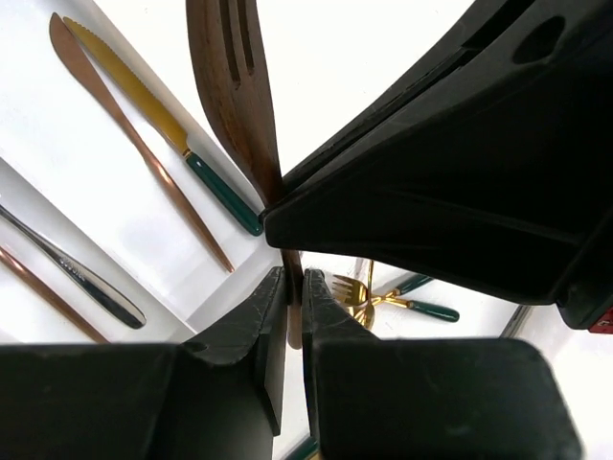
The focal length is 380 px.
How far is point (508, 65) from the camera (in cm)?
6.5
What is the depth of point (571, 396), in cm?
53.8
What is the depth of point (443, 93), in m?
0.076
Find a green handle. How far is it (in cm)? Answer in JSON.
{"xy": [228, 198], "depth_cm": 29.2}
